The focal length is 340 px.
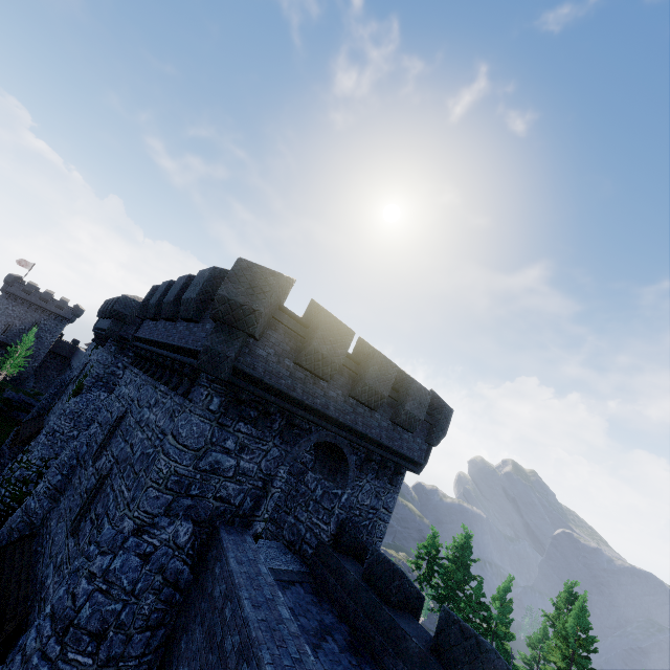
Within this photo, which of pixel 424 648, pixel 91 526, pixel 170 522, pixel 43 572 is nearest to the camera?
pixel 424 648

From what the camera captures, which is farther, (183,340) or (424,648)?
(183,340)

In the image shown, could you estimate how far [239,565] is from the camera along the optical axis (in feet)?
23.9

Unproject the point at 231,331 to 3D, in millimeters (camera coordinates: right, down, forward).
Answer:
(-2693, -96, 8750)

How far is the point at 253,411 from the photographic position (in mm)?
9695

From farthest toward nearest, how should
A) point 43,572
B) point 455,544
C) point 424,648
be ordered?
point 455,544, point 43,572, point 424,648

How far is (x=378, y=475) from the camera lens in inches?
515

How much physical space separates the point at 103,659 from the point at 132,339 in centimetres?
1240

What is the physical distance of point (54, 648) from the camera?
6.81 metres

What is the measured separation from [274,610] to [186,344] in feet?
22.9

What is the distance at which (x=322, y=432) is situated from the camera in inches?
445

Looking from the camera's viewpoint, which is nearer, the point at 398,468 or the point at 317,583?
the point at 317,583

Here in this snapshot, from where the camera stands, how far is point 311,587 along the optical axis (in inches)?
409

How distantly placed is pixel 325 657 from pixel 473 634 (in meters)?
3.23

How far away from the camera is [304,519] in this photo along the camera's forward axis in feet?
41.5

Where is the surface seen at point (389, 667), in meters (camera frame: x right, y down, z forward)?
(1.25, 7.55, 7.61)

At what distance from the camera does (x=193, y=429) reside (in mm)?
8672

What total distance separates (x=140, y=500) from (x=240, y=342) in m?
4.51

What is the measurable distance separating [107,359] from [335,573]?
21967 millimetres

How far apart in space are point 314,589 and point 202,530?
4.21 m

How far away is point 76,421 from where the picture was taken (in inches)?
878

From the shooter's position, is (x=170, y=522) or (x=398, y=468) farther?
(x=398, y=468)

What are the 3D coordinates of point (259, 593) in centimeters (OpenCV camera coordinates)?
(-149, 505, 655)
